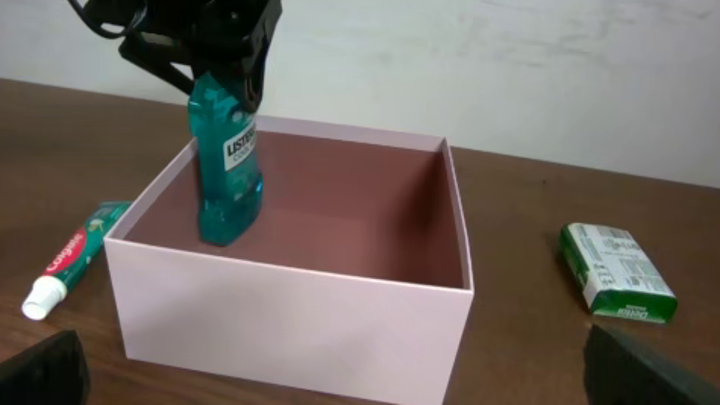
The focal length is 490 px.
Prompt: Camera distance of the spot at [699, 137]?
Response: 0.575 meters

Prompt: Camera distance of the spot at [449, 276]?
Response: 0.298 meters

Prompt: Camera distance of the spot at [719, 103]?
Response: 0.553 meters

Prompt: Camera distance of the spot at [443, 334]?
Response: 0.260 meters

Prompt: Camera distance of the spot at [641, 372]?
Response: 0.082 meters

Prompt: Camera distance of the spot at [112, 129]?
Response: 0.571 meters

